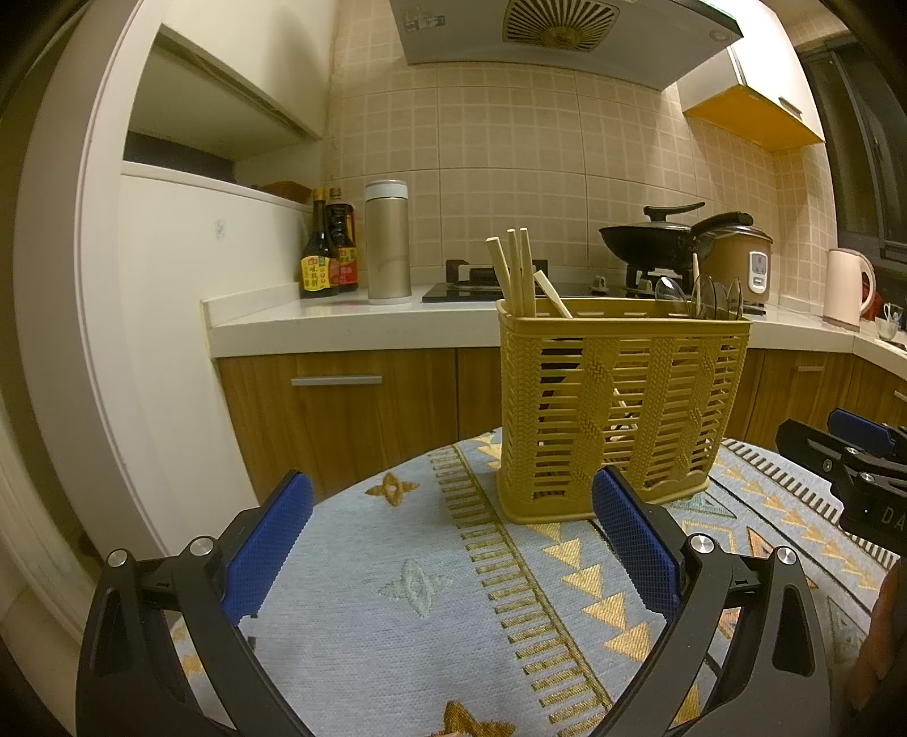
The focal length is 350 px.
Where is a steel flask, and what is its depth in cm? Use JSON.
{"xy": [388, 250], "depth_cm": 51.2}
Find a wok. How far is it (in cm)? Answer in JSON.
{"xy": [652, 238], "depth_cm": 63.1}
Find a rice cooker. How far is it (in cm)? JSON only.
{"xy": [742, 261], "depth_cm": 71.0}
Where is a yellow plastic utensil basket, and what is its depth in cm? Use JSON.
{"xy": [618, 414], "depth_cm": 19.6}
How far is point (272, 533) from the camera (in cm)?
7.7
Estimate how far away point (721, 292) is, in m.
0.203
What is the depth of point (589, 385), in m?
0.190
